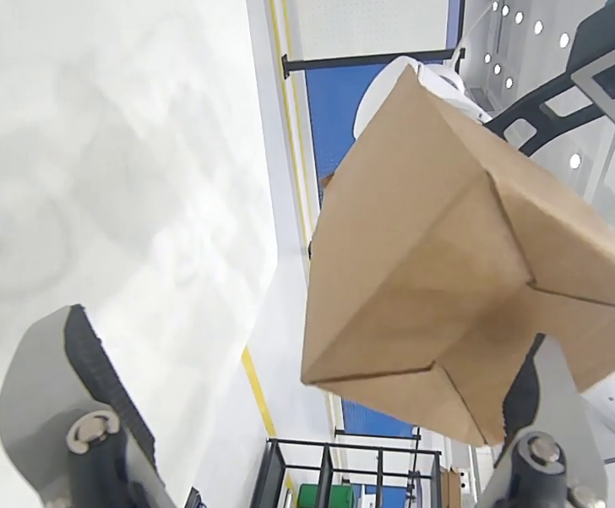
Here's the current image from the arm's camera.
the surface at [523, 314] compared to the surface at [53, 112], nearer ... The surface at [523, 314].
range the surface at [111, 406] to the surface at [53, 112] ... 8.6 inches.
the surface at [182, 326] distance from viewpoint ... 15.3 inches.
